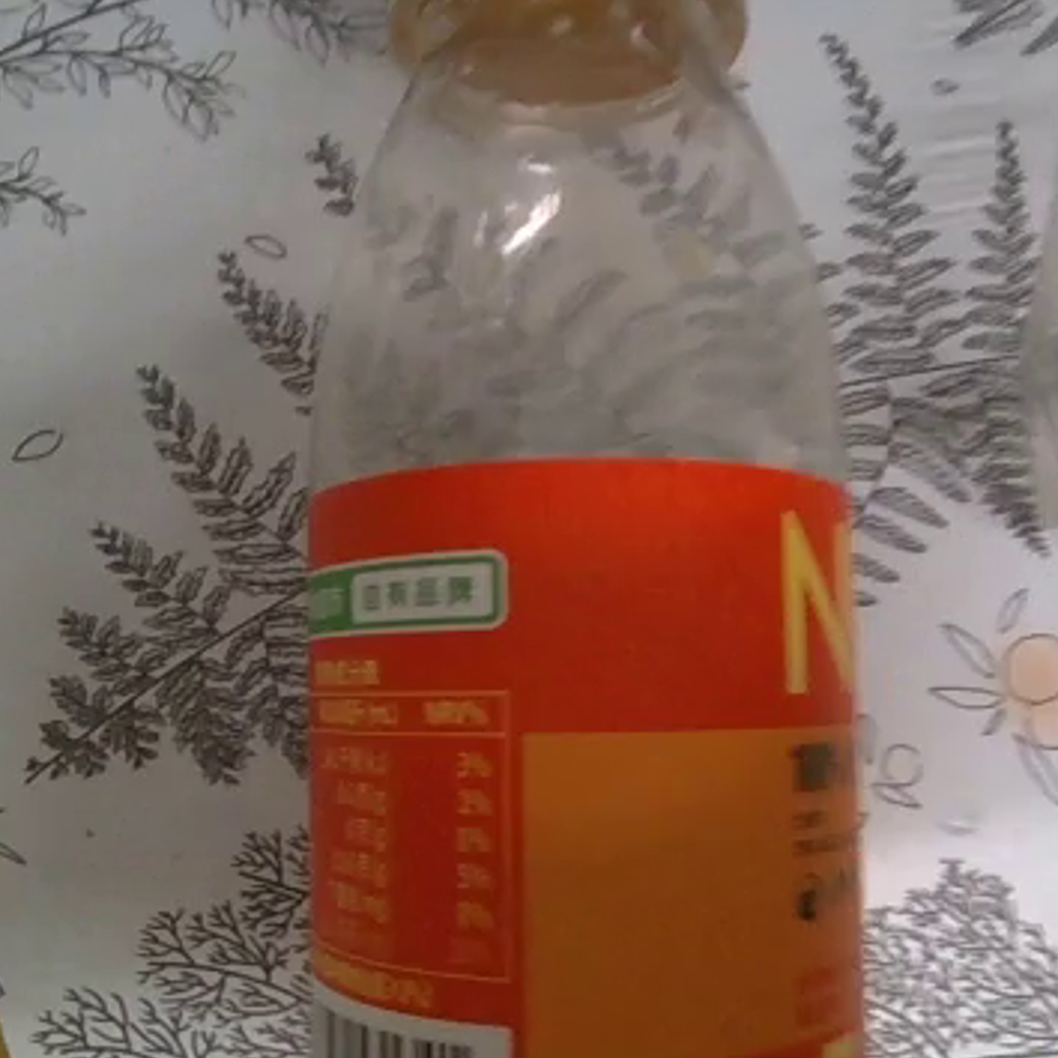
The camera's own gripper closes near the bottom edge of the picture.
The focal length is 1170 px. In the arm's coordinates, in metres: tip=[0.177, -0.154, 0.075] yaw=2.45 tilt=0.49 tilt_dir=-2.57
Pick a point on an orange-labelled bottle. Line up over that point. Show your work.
Orange-labelled bottle: at (584, 793)
Where the gripper would land: (579, 1027)
Gap right in the image ≈ 0.002 m
Gap up in the image ≈ 0.020 m
Image right, in the arm's axes = (cos(yaw), sin(yaw)) = (cos(2.45), sin(2.45)) = (-0.770, 0.638)
Image up, in the arm's axes = (-sin(yaw), cos(yaw)) = (-0.638, -0.770)
Move = gap right × image right + gap up × image up = 0.002 × (-0.770, 0.638) + 0.020 × (-0.638, -0.770) = (-0.014, -0.014) m
New position = tip + move = (0.177, -0.154) + (-0.014, -0.014) = (0.163, -0.168) m
Length of the move = √((-0.014)² + (-0.014)²) = 0.01980 m
Lined up before moving (within 0.02 m)? 0.01980 < 0.02, so yes
